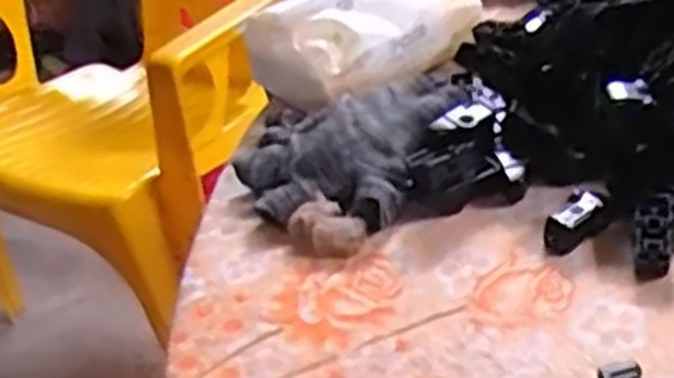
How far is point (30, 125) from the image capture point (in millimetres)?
1429

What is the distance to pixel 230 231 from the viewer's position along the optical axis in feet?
1.63

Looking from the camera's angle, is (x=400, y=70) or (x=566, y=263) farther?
(x=400, y=70)

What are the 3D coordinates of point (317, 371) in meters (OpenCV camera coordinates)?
(-0.008, 0.083, 0.404)

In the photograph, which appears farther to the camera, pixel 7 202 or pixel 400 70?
pixel 7 202

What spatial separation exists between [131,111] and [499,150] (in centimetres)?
106.1

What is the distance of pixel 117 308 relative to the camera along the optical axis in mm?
1575

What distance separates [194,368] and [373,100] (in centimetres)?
20.3

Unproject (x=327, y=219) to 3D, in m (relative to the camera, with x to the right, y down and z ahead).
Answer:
(-0.004, 0.016, 0.474)

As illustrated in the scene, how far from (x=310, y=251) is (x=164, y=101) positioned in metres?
0.74

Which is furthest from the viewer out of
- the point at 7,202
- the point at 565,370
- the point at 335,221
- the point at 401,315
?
the point at 7,202

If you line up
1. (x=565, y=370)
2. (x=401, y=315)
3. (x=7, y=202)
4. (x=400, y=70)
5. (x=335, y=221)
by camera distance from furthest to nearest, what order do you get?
(x=7, y=202) > (x=400, y=70) > (x=335, y=221) > (x=401, y=315) > (x=565, y=370)

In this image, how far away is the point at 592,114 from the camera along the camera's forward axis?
1.587 feet

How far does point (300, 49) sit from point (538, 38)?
14.6 centimetres

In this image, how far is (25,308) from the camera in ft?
5.20

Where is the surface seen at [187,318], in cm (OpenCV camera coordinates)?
(-7.2, 6.4, 45.0)

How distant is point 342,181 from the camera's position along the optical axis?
1.614 ft

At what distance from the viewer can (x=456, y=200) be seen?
47.7cm

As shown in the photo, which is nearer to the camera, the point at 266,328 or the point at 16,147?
the point at 266,328

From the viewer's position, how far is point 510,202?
48.7 centimetres

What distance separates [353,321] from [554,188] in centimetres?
14.0

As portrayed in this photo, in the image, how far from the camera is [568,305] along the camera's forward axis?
412 millimetres

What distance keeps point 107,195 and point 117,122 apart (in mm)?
245
